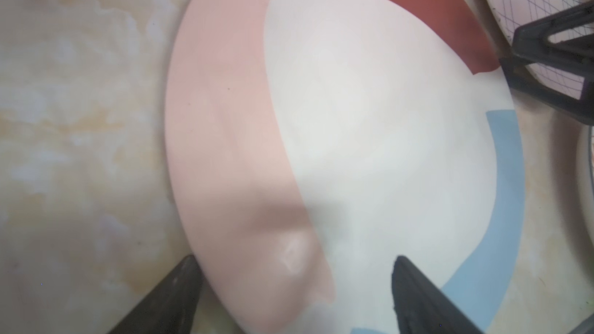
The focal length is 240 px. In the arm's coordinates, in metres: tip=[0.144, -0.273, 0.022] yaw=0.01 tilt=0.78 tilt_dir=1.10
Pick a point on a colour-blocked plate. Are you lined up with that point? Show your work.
Colour-blocked plate: at (350, 124)
Spot straight below the gripper: (277, 262)
Error right in the image: about 0.042 m
Error up in the image: about 0.061 m
Image right, in the arm's axes = (cos(yaw), sin(yaw)) = (cos(0.01), sin(0.01)) = (1.000, 0.010)
Image up, in the arm's axes = (-sin(yaw), cos(yaw)) = (-0.010, 1.000)
Move = error right * image right + error up * image up = 0.042 * (1.000, 0.010) + 0.061 * (-0.010, 1.000) = (0.041, 0.061) m
Goal = tip + move = (0.144, -0.273) + (0.041, 0.061) = (0.185, -0.212) m
Length of the move = sqrt(0.041^2 + 0.061^2) = 0.073 m
Lined up (within 0.02 m)? 0.073 >= 0.02, so no
